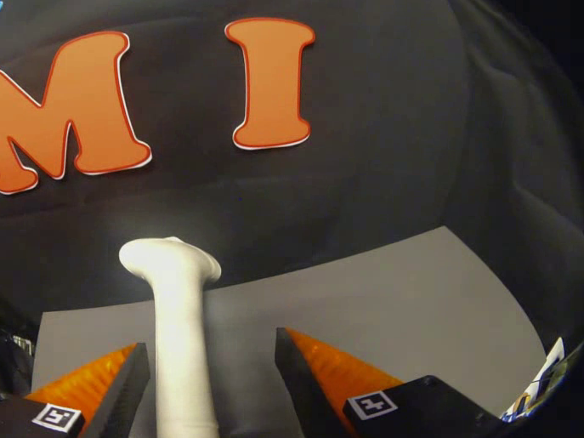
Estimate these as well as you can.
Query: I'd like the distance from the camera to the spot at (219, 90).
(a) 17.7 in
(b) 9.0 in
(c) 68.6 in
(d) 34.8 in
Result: a
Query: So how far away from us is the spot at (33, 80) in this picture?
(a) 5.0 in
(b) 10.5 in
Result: b
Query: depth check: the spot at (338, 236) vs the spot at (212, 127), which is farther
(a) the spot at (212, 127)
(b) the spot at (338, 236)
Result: b
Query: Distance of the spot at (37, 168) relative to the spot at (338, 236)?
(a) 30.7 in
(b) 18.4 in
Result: a
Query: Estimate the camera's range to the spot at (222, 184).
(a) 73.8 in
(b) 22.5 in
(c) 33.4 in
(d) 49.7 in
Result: b
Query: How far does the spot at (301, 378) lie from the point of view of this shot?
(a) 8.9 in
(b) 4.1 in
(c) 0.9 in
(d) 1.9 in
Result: b
